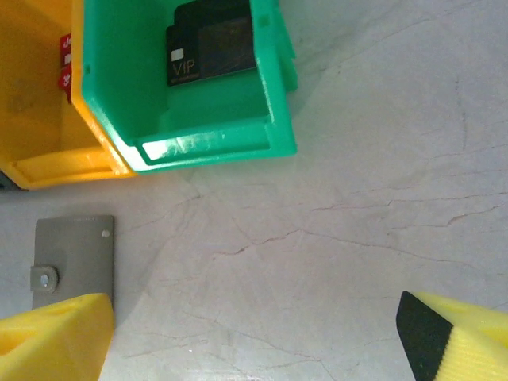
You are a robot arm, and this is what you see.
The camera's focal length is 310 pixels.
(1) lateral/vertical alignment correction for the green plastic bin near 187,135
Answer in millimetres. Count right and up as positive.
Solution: [-42, 17]
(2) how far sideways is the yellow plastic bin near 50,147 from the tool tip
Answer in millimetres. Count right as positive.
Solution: -187
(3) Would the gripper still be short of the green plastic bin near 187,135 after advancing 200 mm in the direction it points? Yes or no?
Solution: no
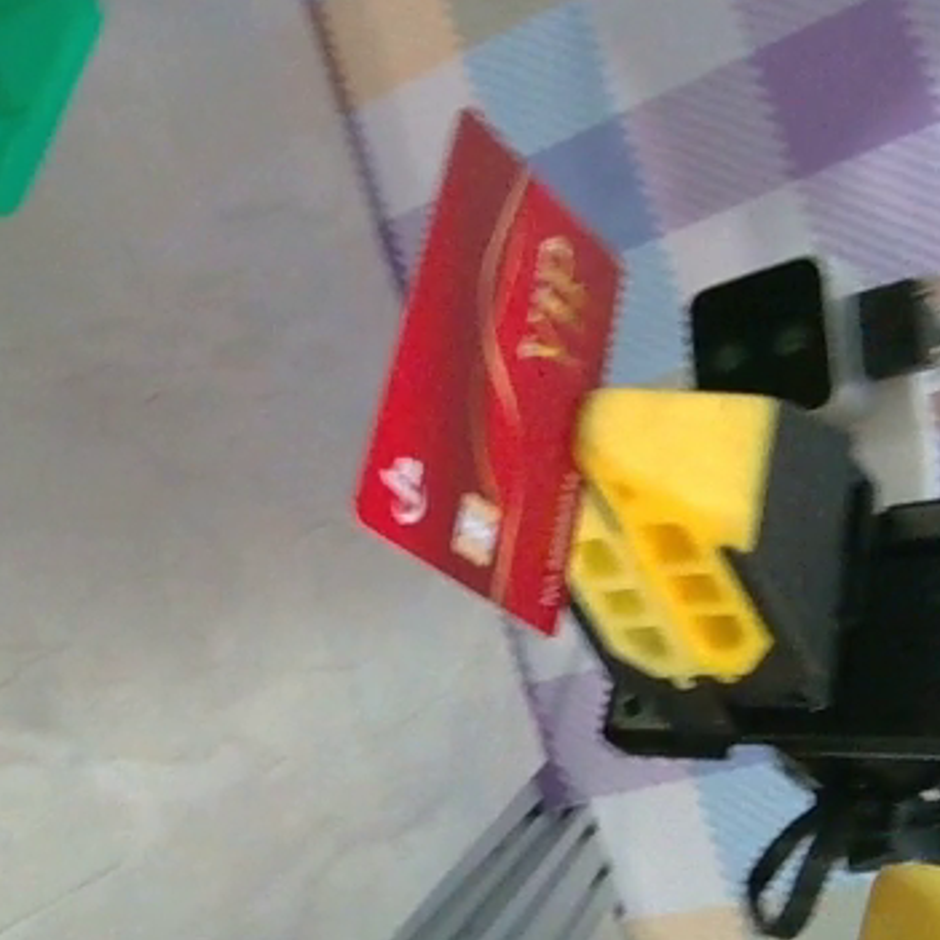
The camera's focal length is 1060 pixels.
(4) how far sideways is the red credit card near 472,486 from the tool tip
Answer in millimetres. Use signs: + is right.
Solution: 15
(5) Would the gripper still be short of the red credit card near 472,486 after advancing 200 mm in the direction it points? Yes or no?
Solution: no
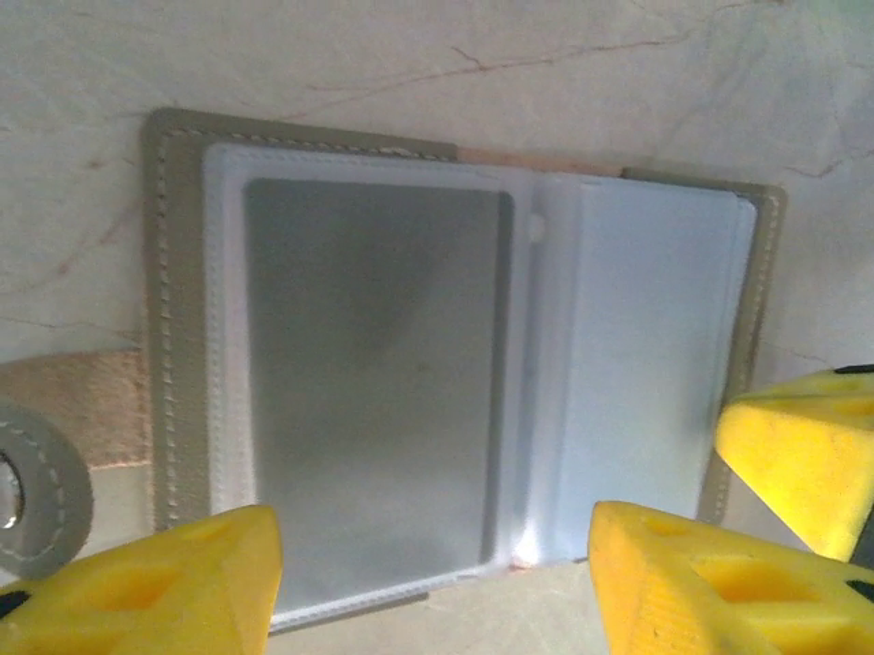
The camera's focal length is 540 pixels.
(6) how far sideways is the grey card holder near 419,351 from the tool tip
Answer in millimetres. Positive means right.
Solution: -3
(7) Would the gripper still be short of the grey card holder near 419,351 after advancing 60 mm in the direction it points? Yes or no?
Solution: no
